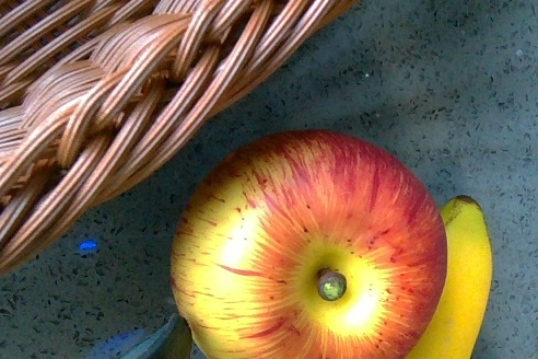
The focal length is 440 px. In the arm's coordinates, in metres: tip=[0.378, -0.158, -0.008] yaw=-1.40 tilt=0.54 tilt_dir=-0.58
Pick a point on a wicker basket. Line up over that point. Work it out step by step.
Wicker basket: at (57, 135)
Going straight down, the gripper lands at: (354, 326)
Gap right in the image ≈ -0.060 m
Gap up in the image ≈ 0.041 m
Image right, in the arm's axes = (cos(yaw), sin(yaw)) = (cos(-1.40), sin(-1.40)) = (0.170, -0.985)
Image up, in the arm's axes = (-sin(yaw), cos(yaw)) = (0.985, 0.170)
Move = gap right × image right + gap up × image up = -0.060 × (0.170, -0.985) + 0.041 × (0.985, 0.170) = (0.030, 0.066) m
New position = tip + move = (0.378, -0.158) + (0.030, 0.066) = (0.408, -0.092) m
Distance to move = √(0.030² + 0.066²) = 0.072 m
Lined up already (within 0.02 m)? 0.072 ≥ 0.02, so no
